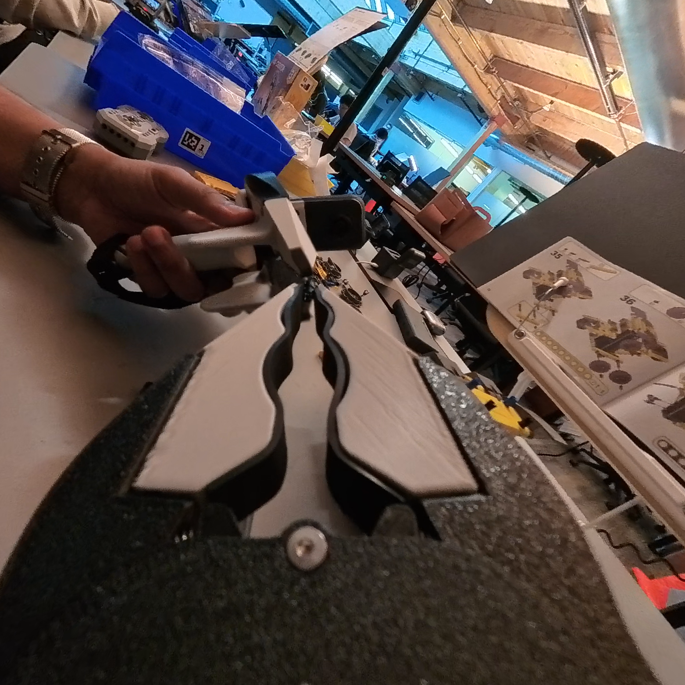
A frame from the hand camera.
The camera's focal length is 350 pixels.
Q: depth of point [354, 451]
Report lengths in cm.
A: 7.3
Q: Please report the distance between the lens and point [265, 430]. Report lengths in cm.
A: 7.5
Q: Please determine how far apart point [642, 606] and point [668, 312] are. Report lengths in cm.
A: 35.8
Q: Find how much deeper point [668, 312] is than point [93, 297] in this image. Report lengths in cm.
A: 14.0
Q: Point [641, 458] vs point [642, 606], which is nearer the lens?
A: point [641, 458]
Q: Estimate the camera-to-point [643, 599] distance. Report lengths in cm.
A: 48.7
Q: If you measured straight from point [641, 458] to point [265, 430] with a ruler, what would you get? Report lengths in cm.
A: 36.5
